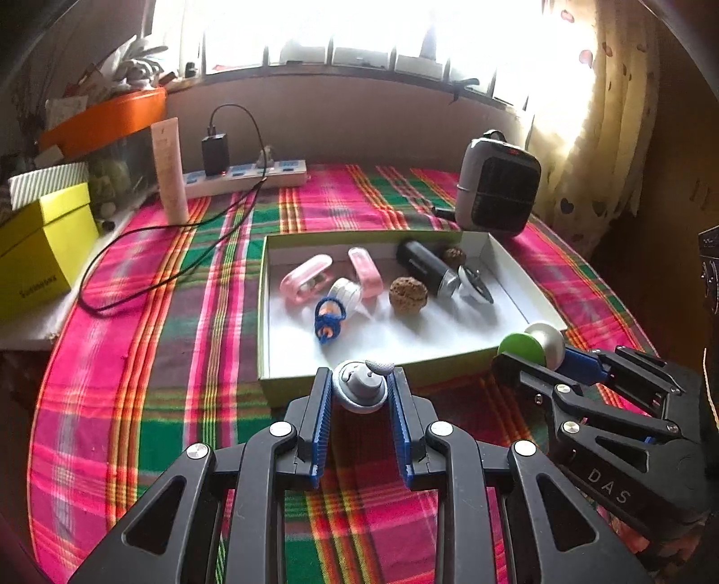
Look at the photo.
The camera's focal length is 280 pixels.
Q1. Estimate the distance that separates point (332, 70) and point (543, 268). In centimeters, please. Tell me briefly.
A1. Going straight from point (332, 70) to point (543, 268) covers 55.0 cm.

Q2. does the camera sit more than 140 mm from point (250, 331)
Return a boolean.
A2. True

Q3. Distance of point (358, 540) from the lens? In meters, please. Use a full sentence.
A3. From the viewpoint of this photo, point (358, 540) is 0.110 m away.

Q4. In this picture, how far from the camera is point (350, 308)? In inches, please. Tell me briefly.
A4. Point (350, 308) lies at roughly 8.4 in from the camera.

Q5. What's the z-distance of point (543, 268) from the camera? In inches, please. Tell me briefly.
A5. In camera coordinates, point (543, 268) has a depth of 12.6 in.

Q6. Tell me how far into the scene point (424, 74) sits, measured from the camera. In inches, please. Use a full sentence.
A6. In this image, the depth of point (424, 74) is roughly 18.5 in.

